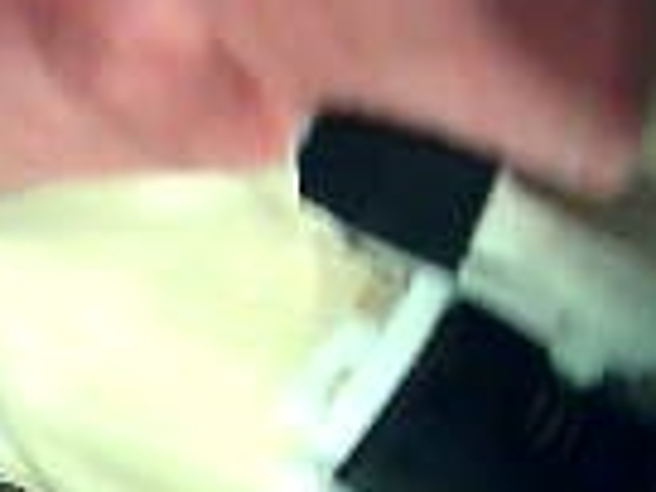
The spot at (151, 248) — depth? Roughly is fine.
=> 8 cm
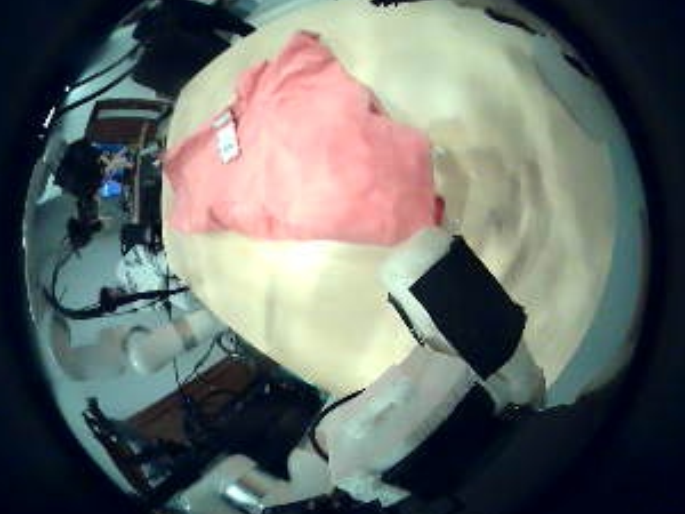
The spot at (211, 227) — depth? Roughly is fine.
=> 27 cm
